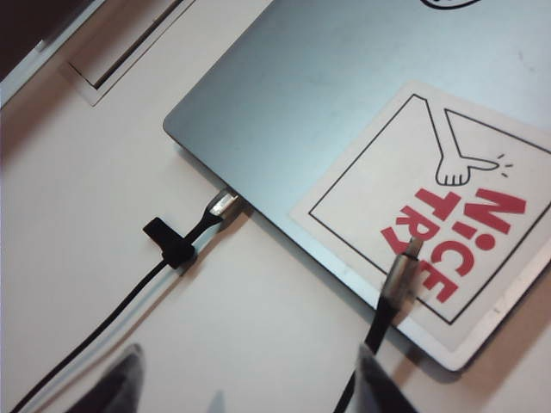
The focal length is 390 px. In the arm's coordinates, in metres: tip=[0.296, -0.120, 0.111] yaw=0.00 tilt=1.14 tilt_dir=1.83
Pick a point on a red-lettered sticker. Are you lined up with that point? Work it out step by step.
Red-lettered sticker: at (430, 216)
Going straight down, the gripper lands at: (345, 398)
Offset right in the picture: about 0.044 m
Offset up in the picture: about 0.064 m
Picture right, in the arm's axes = (cos(yaw), sin(yaw)) = (cos(0.00), sin(0.00)) = (1.000, 0.000)
Picture up, in the arm's axes = (-sin(yaw), cos(yaw)) = (0.000, 1.000)
Move = offset right * picture right + offset up * picture up = 0.044 * (1.000, 0.000) + 0.064 * (0.000, 1.000) = (0.044, 0.064) m
Target = tip + move = (0.296, -0.120) + (0.044, 0.064) = (0.340, -0.056) m
Distance to move = sqrt(0.044^2 + 0.064^2) = 0.078 m
Lined up (within 0.02 m)? 0.078 >= 0.02, so no
